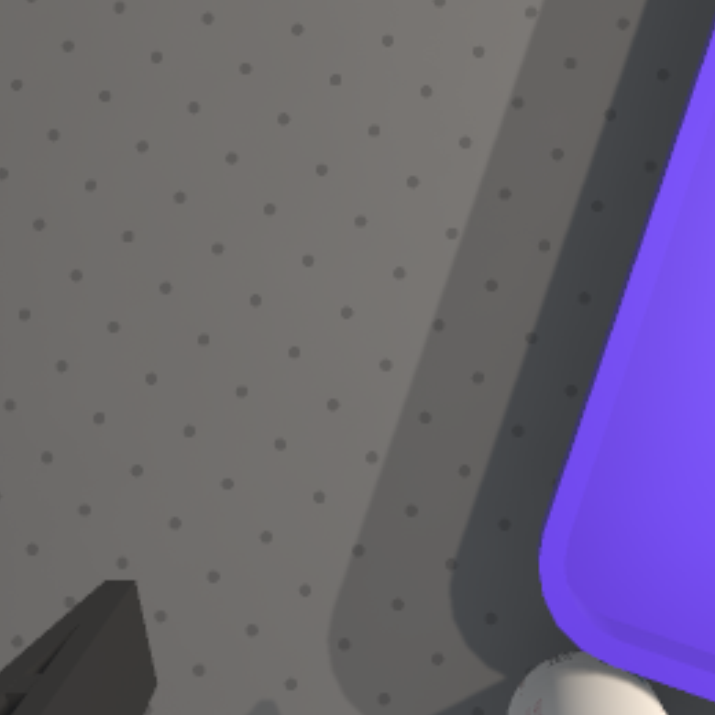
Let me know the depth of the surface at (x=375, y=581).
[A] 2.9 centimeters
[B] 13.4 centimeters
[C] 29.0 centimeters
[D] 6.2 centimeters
C
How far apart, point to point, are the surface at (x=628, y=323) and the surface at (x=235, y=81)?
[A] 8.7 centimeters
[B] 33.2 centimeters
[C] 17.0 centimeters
C
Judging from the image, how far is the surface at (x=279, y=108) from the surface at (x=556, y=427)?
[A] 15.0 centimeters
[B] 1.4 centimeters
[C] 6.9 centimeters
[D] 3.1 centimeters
A
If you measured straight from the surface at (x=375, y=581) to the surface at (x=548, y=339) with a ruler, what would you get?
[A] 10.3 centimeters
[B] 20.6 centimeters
A
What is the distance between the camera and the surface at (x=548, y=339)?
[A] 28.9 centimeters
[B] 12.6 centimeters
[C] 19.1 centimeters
A
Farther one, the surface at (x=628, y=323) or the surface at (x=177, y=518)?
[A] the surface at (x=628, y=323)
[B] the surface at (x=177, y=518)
B
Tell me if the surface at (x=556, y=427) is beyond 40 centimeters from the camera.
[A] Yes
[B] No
B
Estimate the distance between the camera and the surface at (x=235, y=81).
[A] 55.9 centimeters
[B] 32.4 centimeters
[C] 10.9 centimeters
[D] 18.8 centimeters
B
